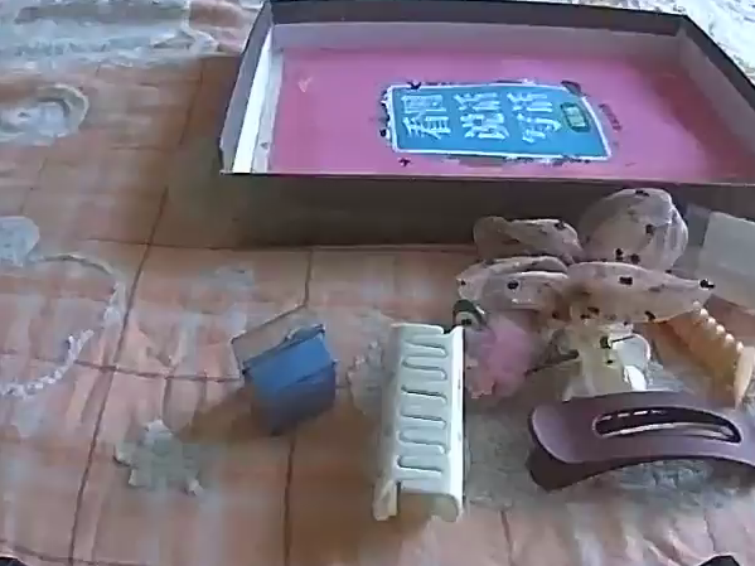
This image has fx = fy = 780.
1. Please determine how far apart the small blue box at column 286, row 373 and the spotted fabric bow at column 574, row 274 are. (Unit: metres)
0.118 metres
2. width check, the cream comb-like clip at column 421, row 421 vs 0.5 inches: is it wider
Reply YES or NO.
YES
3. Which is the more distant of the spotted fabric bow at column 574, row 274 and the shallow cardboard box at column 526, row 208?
The shallow cardboard box
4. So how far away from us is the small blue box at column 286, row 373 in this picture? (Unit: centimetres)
26.1 centimetres
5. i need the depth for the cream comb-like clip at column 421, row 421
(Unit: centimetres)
25.6 centimetres
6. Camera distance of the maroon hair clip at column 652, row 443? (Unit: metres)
0.267 metres
